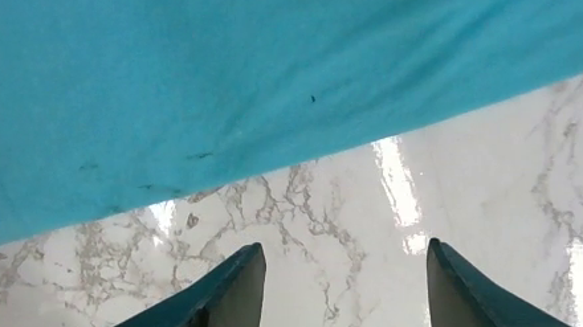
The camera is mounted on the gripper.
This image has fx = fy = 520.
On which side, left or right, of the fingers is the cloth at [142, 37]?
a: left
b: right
a
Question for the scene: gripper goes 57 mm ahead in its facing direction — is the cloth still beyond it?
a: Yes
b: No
a
